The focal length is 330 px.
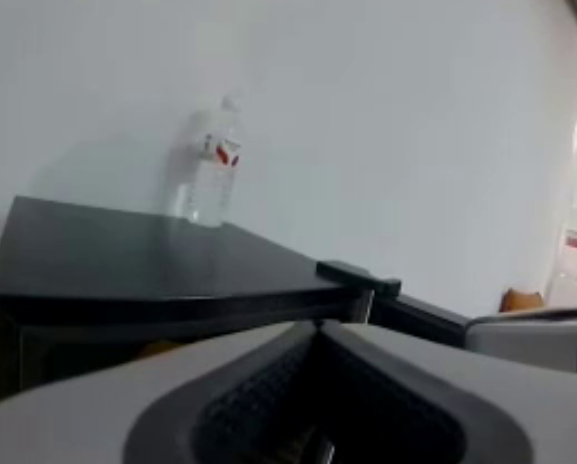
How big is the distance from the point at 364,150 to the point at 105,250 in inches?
26.74

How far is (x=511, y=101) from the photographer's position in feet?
4.089

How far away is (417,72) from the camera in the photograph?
0.878 metres

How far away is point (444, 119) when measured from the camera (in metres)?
0.995

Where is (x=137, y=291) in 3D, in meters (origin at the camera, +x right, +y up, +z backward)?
(-0.112, -0.046, -0.244)

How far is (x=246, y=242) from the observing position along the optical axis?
0.523 meters

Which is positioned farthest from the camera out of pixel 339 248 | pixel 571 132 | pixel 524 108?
pixel 571 132

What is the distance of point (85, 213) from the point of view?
457 mm

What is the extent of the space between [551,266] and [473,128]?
1.612 meters

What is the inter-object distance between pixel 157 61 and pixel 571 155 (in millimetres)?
2660

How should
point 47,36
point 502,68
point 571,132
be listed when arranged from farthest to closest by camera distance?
point 571,132, point 502,68, point 47,36

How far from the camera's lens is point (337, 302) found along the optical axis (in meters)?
0.382

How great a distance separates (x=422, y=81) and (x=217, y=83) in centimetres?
64.7

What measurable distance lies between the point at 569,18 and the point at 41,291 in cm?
298.4

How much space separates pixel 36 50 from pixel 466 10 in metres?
1.306

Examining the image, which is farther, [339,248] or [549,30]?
[549,30]

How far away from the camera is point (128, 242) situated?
367 mm

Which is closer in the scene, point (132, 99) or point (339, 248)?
point (132, 99)

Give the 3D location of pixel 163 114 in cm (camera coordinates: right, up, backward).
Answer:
(-22.6, 20.2, -55.6)

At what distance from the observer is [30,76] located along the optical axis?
16.48 inches

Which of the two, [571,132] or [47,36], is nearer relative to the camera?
[47,36]

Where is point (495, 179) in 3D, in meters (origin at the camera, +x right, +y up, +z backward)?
(0.882, 0.196, -1.275)

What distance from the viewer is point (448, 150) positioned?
104.1 cm
